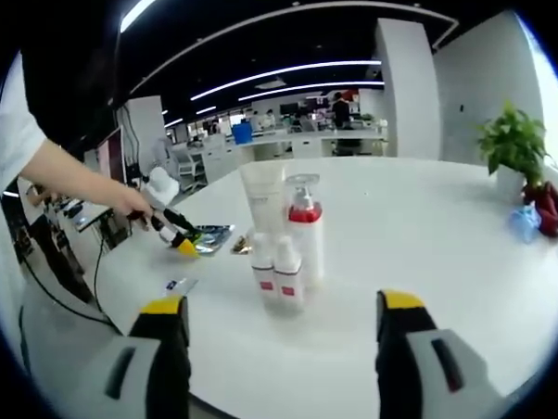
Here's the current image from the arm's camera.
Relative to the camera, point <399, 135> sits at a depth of 2.1 m.
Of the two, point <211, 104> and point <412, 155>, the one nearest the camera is point <412, 155>.
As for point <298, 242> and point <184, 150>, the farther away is point <184, 150>.
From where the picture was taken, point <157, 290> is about 0.3 m away.
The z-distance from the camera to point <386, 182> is 0.6 m.
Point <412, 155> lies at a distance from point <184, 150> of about 3.7 m.
